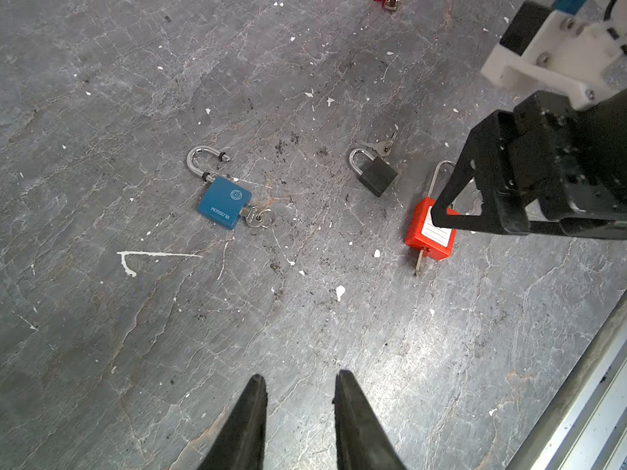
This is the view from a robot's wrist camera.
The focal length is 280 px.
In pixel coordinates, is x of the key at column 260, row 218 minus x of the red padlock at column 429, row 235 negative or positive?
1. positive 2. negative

2. negative

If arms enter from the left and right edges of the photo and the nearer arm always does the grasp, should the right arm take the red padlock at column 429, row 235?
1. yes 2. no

1. yes

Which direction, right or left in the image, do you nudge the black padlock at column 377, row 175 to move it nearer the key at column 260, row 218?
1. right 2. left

2. left

